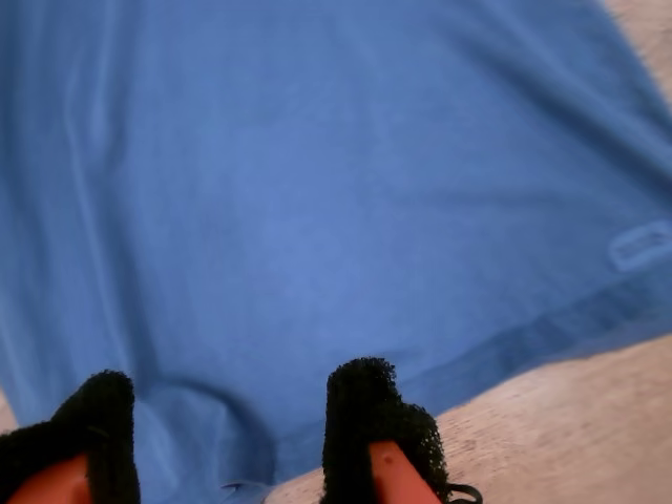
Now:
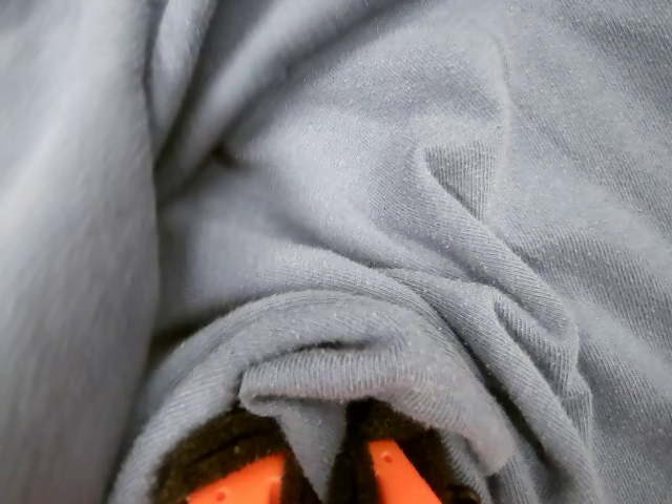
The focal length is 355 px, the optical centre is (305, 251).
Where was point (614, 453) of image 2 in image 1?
[440, 53]
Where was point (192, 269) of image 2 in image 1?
out of view
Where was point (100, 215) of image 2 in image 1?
out of view
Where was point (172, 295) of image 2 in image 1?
out of view
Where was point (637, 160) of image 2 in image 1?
out of view
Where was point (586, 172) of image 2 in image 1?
out of view
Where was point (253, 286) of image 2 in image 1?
out of view
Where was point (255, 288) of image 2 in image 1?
out of view
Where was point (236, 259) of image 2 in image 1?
out of view
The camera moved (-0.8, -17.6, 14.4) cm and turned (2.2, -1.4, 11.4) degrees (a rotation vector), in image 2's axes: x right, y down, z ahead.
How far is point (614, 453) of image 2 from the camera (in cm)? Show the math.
Same point in image 1: (440, 53)
Lens distortion: small
Corrected for the turn = (440, 53) rotated by (-2.2, 1.4, -11.4) degrees = (407, 46)
Shift in y = 46 − 453 = -407 px
Pixels from centre = 46 − 251 = -205 px
Depth = (focal length × move down − pixels from centre × move ahead) / shift = (355 × (-17.6) − (-205) × 14.4) / (-407) = (-6248 − (-2952)) / (-407) = -3296 / (-407) = 8.1 cm
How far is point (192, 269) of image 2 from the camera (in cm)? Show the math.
Same point in image 1: out of view, so can't triangulate
Depth ≈ 9.2 cm
